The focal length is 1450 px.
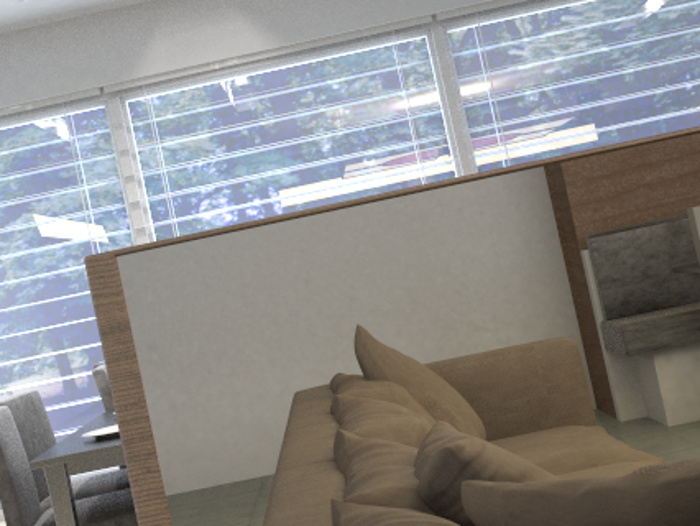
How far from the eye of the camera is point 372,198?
1.07 metres

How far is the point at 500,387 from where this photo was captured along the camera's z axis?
1.08 metres

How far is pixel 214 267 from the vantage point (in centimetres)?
108

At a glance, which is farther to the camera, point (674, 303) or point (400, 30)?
point (400, 30)

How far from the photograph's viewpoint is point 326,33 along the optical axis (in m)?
7.54

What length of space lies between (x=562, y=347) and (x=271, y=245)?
225 millimetres

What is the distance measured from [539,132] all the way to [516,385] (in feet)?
22.1

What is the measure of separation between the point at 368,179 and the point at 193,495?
667cm

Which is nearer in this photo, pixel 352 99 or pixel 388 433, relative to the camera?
pixel 388 433

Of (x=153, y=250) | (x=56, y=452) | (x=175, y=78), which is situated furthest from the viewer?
(x=175, y=78)

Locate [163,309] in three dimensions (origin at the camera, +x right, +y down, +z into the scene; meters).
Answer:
(-0.14, 0.03, 1.07)

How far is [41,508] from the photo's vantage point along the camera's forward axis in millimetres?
4242

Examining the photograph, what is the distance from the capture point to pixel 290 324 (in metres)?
1.08

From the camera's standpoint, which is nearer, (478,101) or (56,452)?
(56,452)

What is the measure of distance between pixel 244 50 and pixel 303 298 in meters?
6.58

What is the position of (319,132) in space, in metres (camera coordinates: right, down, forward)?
(-0.16, -0.69, 7.71)

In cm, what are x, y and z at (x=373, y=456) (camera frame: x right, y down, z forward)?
(2, 14, 108)

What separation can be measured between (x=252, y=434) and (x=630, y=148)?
348mm

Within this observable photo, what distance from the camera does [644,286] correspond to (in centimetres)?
108

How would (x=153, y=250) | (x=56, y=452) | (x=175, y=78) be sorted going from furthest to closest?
(x=175, y=78) > (x=56, y=452) > (x=153, y=250)

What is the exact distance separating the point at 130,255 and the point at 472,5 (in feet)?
22.0

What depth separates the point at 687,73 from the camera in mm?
7736

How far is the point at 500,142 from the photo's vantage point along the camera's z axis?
7719 mm
